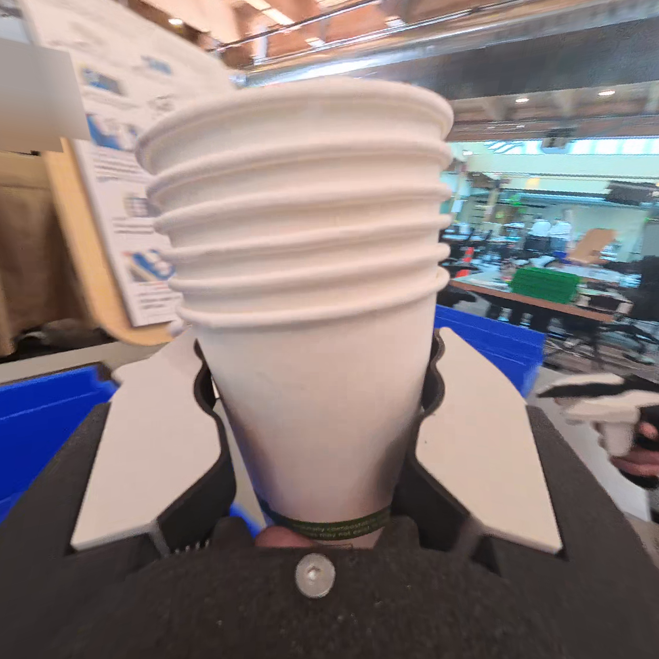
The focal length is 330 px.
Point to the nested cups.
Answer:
(302,263)

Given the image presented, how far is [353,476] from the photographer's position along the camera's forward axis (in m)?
0.09

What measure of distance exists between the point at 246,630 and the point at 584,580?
0.173ft

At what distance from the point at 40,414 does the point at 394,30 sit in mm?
5104

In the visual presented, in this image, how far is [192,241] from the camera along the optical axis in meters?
0.08

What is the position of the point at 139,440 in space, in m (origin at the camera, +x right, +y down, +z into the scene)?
(-0.044, 0.026, 0.072)

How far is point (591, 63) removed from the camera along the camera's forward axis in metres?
3.34

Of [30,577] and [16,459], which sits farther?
[16,459]

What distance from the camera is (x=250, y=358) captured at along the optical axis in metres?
0.08

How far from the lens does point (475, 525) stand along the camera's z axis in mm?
58

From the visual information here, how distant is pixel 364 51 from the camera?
13.218ft

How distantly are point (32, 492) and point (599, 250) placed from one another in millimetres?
2873

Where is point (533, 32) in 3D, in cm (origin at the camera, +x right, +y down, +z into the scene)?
(182.1, -264.2, 317.5)

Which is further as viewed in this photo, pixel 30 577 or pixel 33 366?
pixel 33 366

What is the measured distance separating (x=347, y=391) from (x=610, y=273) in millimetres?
3793

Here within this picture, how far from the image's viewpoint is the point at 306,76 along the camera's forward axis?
462.9cm

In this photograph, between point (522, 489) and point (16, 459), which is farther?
point (16, 459)

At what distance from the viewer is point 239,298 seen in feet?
0.24
